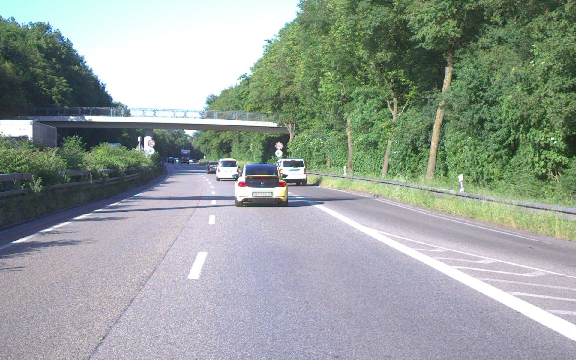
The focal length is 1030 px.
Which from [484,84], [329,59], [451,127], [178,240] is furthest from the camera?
[329,59]

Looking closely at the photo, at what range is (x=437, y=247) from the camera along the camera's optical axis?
19199mm

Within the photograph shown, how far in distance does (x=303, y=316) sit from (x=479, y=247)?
10.4m

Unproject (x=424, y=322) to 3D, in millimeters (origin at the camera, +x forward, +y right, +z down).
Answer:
(9776, 1312, 1383)

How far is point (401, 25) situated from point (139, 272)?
37.1 metres

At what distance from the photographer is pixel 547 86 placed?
103 ft

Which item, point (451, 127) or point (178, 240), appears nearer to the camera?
point (178, 240)

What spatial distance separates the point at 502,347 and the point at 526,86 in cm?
2438

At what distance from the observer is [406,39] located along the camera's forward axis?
2280 inches

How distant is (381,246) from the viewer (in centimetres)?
1898

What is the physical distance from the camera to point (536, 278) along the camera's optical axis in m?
14.3

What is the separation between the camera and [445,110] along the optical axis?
164 feet

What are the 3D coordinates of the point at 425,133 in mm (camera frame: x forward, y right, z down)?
(52550, 7127, -2149)

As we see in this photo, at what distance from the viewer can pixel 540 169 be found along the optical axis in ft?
116

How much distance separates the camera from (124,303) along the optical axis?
36.1 ft

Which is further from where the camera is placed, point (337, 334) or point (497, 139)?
point (497, 139)

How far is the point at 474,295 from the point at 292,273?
122 inches

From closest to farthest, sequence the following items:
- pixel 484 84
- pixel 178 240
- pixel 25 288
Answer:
pixel 25 288
pixel 178 240
pixel 484 84

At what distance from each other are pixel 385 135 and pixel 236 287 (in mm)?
50224

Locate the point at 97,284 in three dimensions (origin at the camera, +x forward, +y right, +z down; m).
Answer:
(12.67, -2.33, 1.32)

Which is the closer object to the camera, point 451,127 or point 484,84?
point 484,84

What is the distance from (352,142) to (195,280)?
62590 millimetres

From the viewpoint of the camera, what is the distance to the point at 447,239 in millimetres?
21477
